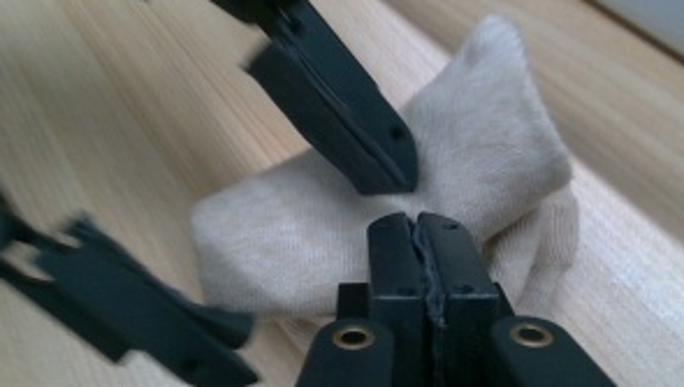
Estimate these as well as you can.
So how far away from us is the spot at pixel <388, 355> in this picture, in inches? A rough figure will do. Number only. 2
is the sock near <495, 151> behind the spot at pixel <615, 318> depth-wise nope
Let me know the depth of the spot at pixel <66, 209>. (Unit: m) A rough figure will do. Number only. 0.17
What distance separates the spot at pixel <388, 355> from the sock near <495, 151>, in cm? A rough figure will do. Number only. 5
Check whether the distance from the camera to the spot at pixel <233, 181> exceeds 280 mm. nope
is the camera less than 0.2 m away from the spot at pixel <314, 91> yep
